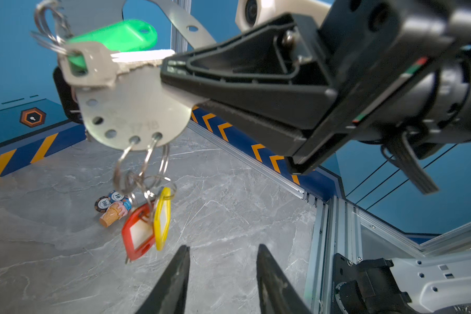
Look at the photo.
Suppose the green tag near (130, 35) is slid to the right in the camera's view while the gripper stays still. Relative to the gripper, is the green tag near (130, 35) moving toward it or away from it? toward it
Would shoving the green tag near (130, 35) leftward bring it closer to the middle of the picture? no
